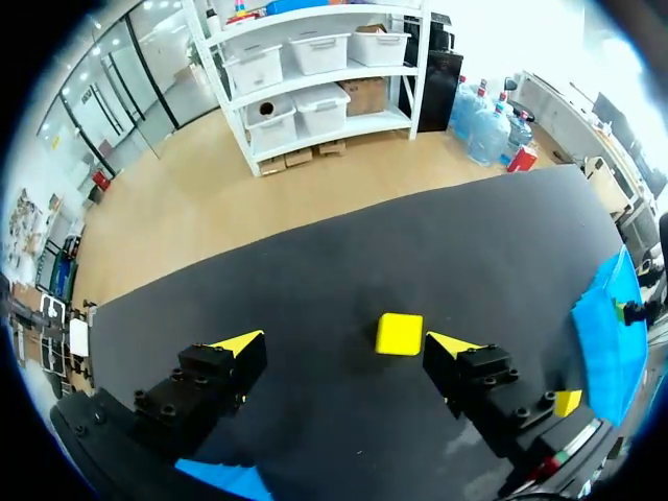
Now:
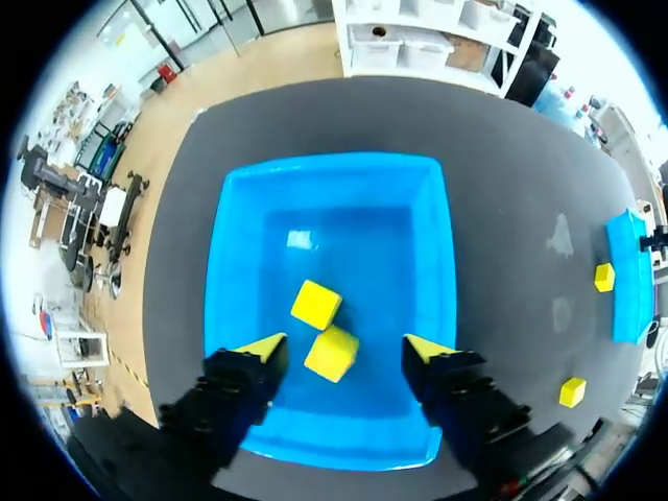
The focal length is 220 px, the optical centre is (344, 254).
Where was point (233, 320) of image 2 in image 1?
out of view
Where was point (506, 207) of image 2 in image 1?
[372, 441]
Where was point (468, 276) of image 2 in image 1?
out of view
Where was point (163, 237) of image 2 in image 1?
out of view
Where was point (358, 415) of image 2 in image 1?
out of view
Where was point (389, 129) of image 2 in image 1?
hidden
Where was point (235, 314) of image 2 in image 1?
out of view
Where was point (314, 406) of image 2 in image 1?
out of view
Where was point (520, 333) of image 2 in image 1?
out of view
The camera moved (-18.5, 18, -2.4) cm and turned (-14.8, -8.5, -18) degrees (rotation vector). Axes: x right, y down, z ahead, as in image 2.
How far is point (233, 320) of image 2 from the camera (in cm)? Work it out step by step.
In image 1: out of view, so can't triangulate
Depth ≈ 15.9 cm
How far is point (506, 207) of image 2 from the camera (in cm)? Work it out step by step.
In image 1: (372, 441)
Lens distortion: too large to triangulate
Depth ≈ 19.9 cm
